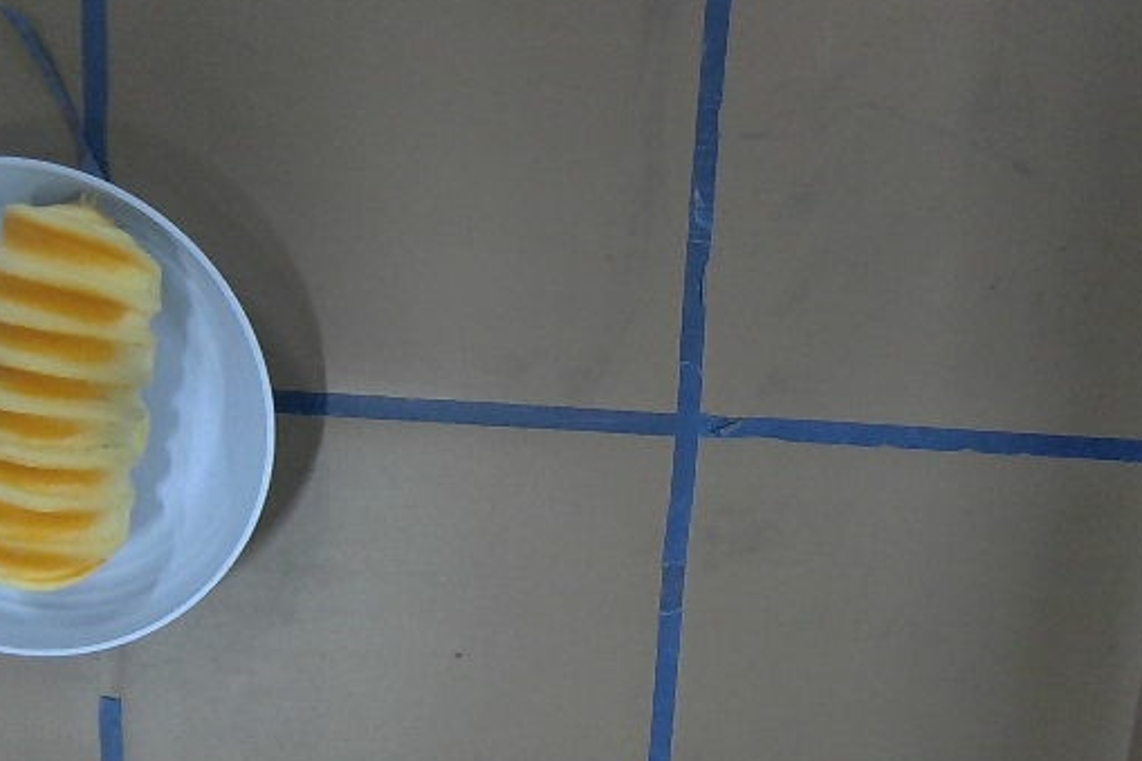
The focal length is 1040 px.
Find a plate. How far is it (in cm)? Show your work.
Pixel: (205, 468)
Edges: (86, 176), (86, 652)
Size in the image = 652 − 176 = 476 px
Actual size ≈ 19.3 cm
Depth = focal length × actual size / size in the image = 1040 × 19.3 / 476 = 42.2 cm
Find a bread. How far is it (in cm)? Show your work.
Pixel: (50, 441)
Edges: (30, 589), (83, 205)
Size in the image = √((83 − 30)² + (589 − 205)²) = 388 px
Actual size ≈ 15.1 cm
Depth = focal length × actual size / size in the image = 1040 × 15.1 / 388 = 40.5 cm
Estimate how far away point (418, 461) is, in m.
0.448
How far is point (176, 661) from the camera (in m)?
0.464
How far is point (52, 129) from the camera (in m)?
0.416
